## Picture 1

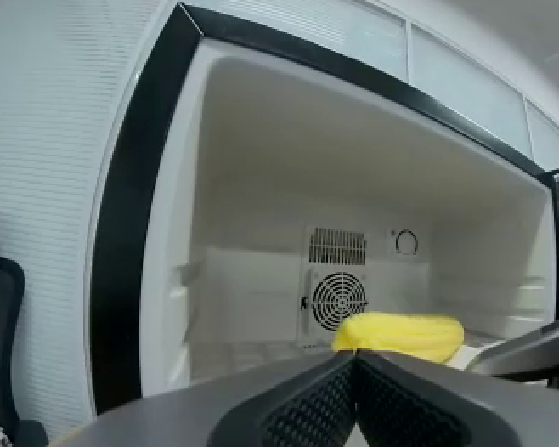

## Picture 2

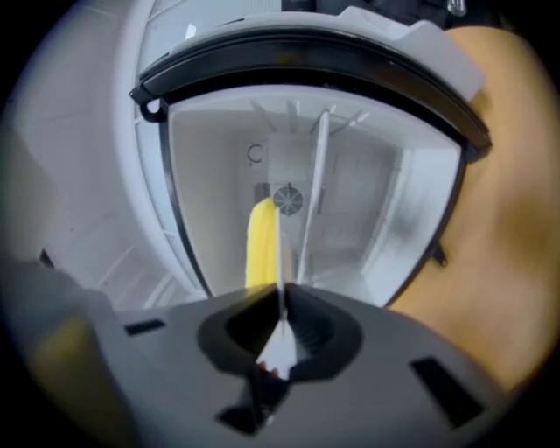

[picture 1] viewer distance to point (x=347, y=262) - 0.334 meters
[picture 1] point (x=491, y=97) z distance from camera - 1.088 meters
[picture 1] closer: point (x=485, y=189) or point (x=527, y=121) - Point (x=485, y=189)
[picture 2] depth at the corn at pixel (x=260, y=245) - 0.134 meters
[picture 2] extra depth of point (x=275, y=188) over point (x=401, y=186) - 0.124 meters
